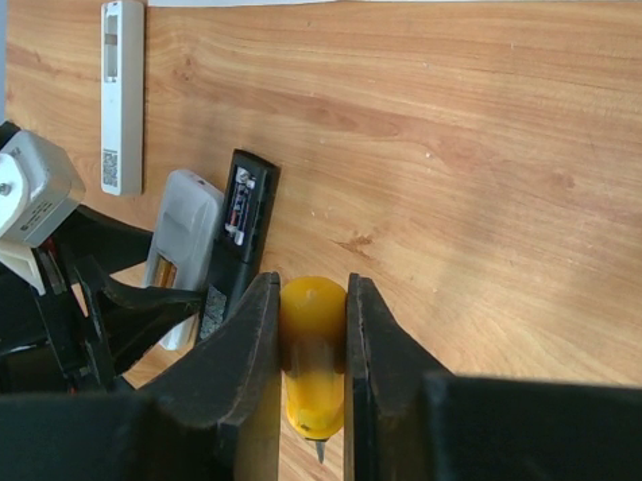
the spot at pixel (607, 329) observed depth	21.7 cm
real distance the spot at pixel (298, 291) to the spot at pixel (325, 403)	2.8 cm
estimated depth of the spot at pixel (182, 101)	40.8 cm
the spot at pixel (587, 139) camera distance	21.5 cm
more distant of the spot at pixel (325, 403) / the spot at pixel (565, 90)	the spot at pixel (565, 90)
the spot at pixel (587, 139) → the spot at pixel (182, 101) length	28.4 cm
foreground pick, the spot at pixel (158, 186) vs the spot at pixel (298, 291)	the spot at pixel (298, 291)
